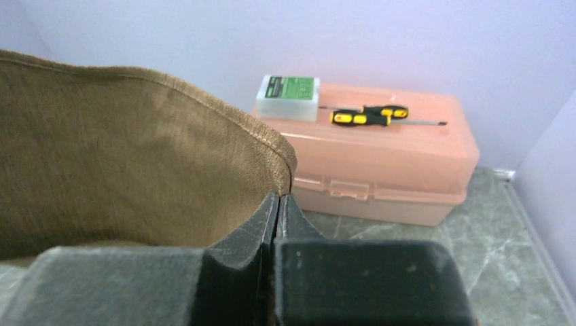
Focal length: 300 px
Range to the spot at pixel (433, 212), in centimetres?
around 56.5 cm

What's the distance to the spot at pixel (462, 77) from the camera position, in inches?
around 23.3 in

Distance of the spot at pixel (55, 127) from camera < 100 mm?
no

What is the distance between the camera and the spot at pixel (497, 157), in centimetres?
around 71.9 cm

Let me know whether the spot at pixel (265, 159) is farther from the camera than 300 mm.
no

